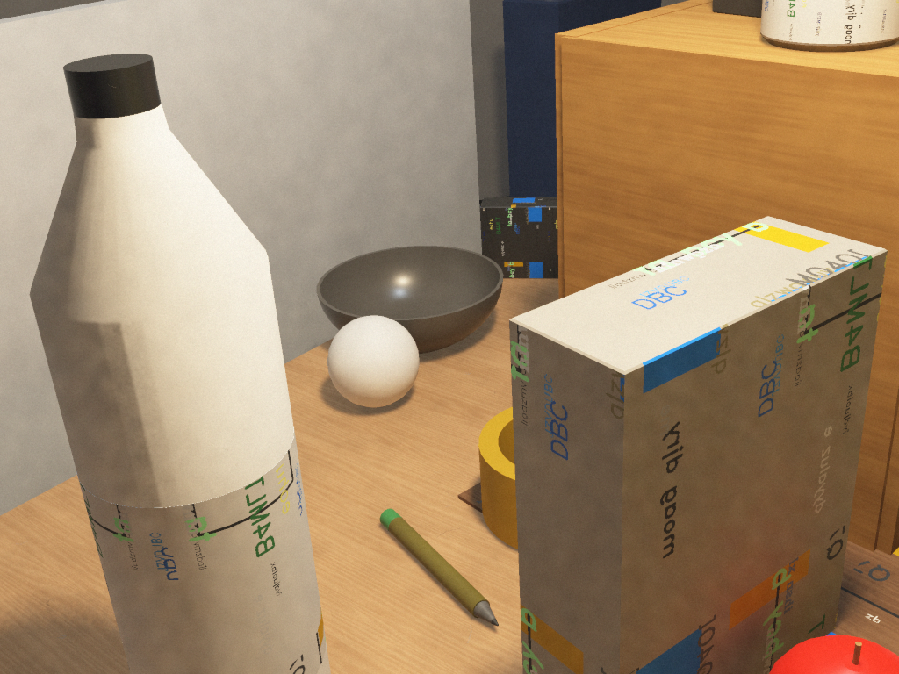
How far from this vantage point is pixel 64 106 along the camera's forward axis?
76.2 cm

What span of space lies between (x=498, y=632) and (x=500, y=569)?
5.1 cm

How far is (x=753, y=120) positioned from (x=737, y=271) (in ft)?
0.493

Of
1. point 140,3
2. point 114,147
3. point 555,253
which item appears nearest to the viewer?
point 114,147

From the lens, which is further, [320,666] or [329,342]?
[329,342]

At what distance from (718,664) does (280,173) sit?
0.636m

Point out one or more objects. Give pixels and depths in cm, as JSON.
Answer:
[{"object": "ball", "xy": [373, 361], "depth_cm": 71.0}, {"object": "bottle", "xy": [175, 395], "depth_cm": 36.4}]

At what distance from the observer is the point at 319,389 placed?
780mm

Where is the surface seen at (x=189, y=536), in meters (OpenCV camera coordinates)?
(-0.099, 0.076, 0.390)

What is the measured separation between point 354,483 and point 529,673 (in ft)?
0.758

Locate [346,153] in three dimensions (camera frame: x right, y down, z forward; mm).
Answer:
(-101, -180, 1002)

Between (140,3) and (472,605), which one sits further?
(140,3)

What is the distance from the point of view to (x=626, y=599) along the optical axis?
0.389m

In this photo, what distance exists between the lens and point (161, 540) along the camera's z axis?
39.0 centimetres

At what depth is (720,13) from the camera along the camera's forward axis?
64.2 centimetres

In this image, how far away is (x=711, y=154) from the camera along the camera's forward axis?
55.5 centimetres

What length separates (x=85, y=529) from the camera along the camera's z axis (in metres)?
0.636

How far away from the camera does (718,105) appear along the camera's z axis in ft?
1.776
